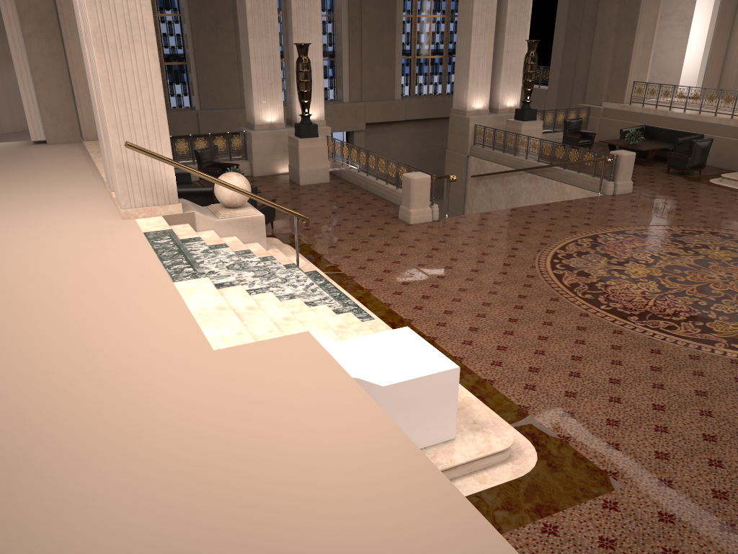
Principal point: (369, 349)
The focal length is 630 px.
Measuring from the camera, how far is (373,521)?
10.3ft

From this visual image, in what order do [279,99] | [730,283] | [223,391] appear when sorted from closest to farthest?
1. [223,391]
2. [730,283]
3. [279,99]

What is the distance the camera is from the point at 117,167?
303 inches

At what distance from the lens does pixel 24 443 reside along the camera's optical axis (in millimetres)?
3729

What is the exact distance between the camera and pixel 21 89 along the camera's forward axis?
12.3 m

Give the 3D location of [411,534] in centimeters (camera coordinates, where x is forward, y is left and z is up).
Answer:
(306, -21, -89)

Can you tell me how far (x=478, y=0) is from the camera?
1566cm

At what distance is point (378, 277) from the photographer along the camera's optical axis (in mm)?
8871

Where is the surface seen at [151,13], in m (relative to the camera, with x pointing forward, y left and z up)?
(7.19, 2.46, 3.81)

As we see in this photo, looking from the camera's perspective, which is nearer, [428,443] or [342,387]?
[342,387]

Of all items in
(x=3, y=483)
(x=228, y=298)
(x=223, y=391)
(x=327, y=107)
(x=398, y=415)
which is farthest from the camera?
(x=327, y=107)

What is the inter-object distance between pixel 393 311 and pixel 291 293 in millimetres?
1526

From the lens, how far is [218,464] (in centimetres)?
355

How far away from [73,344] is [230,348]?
122 cm

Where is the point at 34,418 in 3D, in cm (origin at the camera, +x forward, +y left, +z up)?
(396, 209, -43)

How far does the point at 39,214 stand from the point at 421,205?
6010mm

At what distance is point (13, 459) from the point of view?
359 cm

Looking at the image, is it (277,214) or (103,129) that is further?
(277,214)

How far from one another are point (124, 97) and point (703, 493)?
7.22 meters

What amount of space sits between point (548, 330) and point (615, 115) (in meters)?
13.5

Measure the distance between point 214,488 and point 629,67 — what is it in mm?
18602

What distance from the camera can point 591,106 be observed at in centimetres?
1874

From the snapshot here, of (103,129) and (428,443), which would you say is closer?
(428,443)
